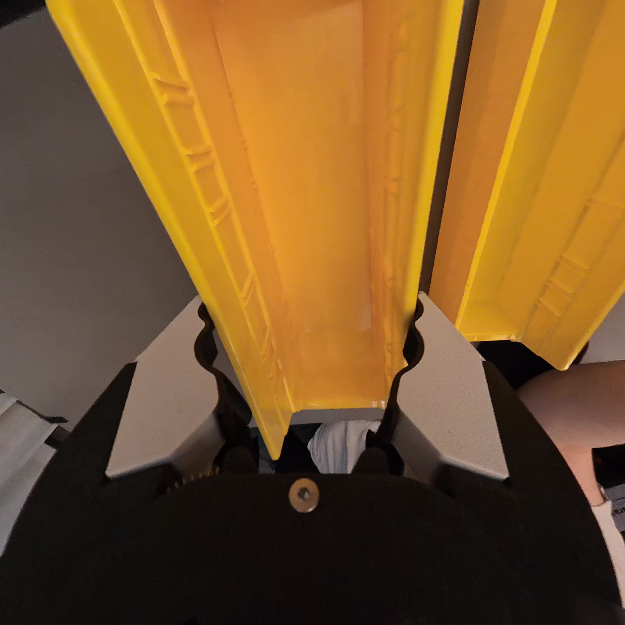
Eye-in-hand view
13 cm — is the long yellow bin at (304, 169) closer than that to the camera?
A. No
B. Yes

A.

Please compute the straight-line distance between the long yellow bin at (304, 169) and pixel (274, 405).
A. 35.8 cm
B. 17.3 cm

B.

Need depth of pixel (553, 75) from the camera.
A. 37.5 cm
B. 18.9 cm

B.

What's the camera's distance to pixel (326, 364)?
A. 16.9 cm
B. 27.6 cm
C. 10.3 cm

B.

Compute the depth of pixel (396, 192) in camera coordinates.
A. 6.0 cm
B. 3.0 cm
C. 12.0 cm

C.

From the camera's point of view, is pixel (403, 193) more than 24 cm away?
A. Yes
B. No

B.

